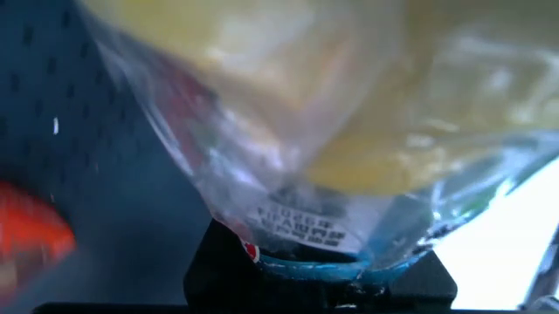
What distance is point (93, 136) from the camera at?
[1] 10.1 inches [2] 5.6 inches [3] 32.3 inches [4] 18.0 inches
1
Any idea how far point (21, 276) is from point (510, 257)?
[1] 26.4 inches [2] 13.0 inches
1
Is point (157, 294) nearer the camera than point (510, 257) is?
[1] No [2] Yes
2
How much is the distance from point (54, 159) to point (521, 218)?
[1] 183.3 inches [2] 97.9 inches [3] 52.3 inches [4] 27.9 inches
4
